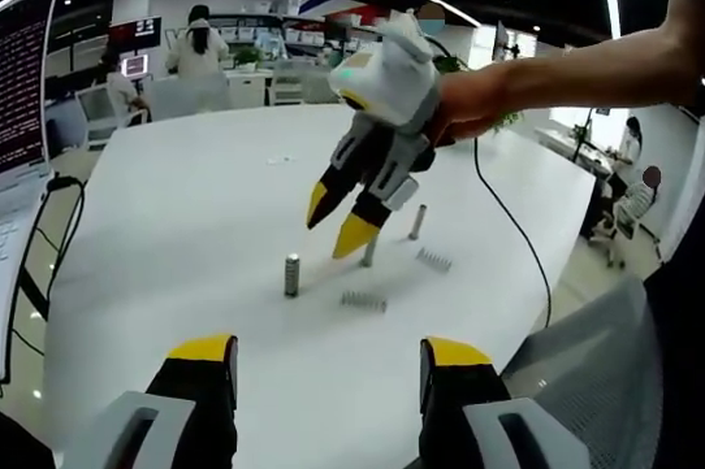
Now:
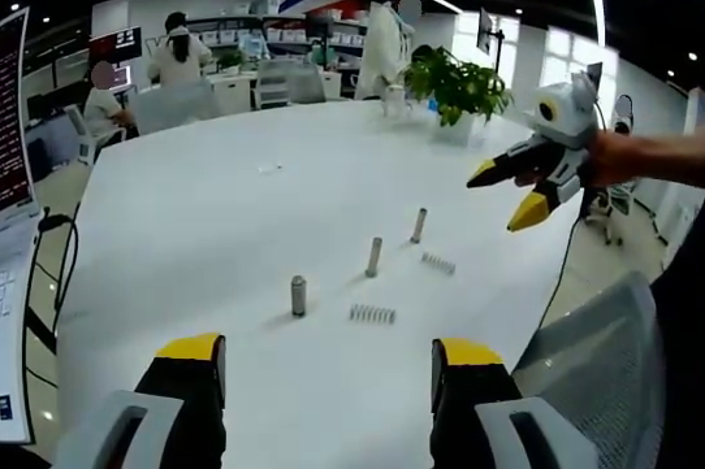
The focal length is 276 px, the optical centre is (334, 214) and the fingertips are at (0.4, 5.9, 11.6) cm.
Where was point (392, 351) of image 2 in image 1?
[381, 339]
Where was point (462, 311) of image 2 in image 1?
[454, 308]
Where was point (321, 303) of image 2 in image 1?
[314, 287]
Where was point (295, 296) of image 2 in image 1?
[289, 277]
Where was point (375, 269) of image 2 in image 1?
[370, 260]
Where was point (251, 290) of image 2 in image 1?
[246, 269]
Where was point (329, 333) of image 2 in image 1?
[320, 316]
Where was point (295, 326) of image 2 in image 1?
[287, 306]
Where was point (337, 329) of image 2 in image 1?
[328, 313]
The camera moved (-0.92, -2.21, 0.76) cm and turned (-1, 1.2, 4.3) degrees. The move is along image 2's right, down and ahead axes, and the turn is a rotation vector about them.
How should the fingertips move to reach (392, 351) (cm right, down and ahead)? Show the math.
Match in image 1: (381, 339)
Lens distortion: too large to triangulate
Depth by eye ≈ 26.4 cm
Right of the camera ≈ 6.2 cm
Down from the camera ≈ 14.6 cm
From the fingertips = (right, down, depth) - fingertips = (6.2, 14.6, 26.4) - (0.4, 5.9, 11.6) = (5.8, 8.7, 14.8) cm
Would the fingertips close on that exact spot? no
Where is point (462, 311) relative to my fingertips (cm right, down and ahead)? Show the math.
Match in image 1: (454, 308)
Lens distortion: too large to triangulate
Depth by eye ≈ 30.8 cm
Right of the camera ≈ 16.3 cm
Down from the camera ≈ 12.3 cm
From the fingertips = (right, down, depth) - fingertips = (16.3, 12.3, 30.8) - (0.4, 5.9, 11.6) = (15.9, 6.4, 19.2) cm
Would the fingertips close on that exact spot? no
